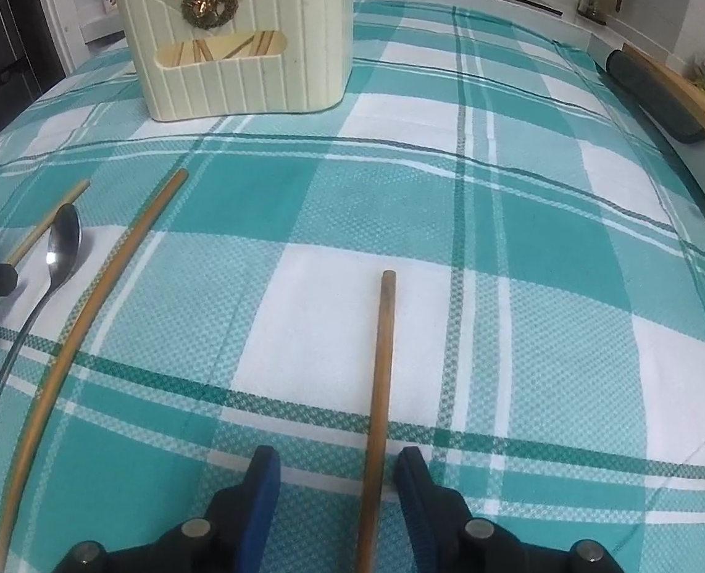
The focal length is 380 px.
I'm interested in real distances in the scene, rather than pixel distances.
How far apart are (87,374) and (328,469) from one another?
11.1cm

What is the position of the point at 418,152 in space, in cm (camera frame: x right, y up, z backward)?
(4.1, 8.4, -22.5)

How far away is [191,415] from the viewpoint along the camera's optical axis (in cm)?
12.4

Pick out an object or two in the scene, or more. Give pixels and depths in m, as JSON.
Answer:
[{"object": "teal plaid cloth", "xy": [528, 236], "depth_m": 0.185}, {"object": "cream utensil holder", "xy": [244, 46], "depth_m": 0.211}]

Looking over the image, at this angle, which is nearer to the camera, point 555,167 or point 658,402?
point 658,402

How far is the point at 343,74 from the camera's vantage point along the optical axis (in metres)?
0.255

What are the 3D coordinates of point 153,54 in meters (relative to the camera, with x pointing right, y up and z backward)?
(-0.137, 0.176, -0.209)

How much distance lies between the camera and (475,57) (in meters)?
0.367

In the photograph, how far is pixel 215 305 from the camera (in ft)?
0.503

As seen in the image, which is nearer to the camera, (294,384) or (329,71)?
(294,384)

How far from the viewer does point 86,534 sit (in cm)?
9.1

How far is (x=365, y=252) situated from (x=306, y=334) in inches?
1.94

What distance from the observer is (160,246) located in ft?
0.574

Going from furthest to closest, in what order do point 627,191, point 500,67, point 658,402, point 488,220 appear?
point 500,67 → point 627,191 → point 488,220 → point 658,402

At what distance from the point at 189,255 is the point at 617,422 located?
208mm

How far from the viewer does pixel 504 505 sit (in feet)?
0.353

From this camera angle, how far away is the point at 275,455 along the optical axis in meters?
0.110

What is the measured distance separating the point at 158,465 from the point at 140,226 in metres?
0.126
